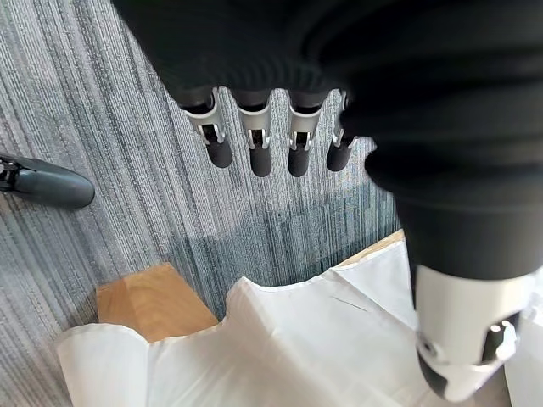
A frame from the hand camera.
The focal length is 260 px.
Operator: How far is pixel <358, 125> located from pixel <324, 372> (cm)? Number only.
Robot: 29.1
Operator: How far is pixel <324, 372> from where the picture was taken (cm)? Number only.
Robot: 28.4
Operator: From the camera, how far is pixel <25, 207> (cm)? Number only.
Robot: 42.4
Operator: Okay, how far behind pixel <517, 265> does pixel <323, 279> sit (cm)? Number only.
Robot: 38.0
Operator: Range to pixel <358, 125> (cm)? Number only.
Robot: 6.2
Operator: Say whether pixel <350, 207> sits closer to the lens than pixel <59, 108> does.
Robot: no
